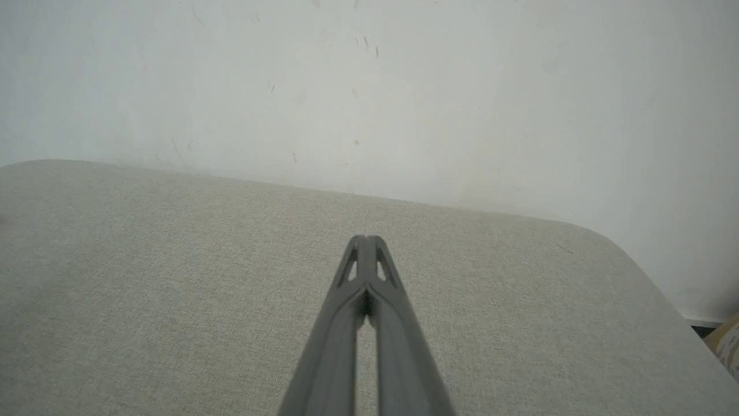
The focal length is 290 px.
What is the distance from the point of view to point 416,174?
55.2 centimetres

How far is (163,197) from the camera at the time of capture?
394 mm

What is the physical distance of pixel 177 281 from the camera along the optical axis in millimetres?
268

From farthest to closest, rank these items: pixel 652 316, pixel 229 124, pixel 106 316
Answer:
1. pixel 229 124
2. pixel 652 316
3. pixel 106 316

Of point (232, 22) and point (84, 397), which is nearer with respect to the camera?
point (84, 397)

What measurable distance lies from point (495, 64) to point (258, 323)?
46.4 centimetres

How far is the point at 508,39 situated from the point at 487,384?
0.439 metres

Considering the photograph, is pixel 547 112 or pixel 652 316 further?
pixel 547 112

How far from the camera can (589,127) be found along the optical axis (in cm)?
45.4

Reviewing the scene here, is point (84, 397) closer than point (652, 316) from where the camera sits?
Yes

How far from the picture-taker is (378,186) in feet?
1.906

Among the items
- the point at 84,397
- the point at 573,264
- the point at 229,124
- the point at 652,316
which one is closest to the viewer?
the point at 84,397

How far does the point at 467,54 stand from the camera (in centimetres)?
42.5

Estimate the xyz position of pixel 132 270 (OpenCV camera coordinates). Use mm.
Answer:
(-231, 62, 274)

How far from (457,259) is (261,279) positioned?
218 mm

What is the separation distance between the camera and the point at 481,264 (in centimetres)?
33.4

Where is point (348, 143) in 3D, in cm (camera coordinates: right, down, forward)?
(-3.7, -12.2, 53.8)

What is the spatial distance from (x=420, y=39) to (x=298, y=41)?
0.630ft

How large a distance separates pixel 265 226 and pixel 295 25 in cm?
31.9

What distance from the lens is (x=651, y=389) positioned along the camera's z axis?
225 mm

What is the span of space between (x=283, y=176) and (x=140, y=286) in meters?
0.374

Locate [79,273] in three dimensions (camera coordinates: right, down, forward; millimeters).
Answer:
(-280, 63, 265)

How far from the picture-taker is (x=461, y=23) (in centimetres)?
40.3
